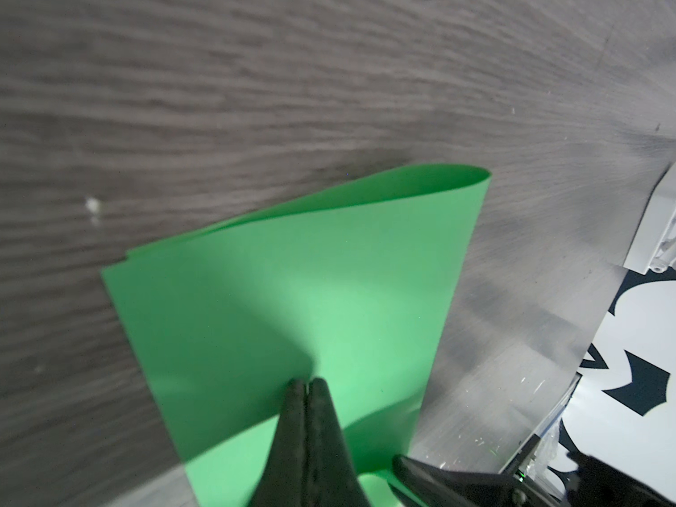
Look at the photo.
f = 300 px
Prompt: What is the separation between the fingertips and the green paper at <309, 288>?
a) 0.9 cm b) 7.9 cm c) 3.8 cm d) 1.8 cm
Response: c) 3.8 cm

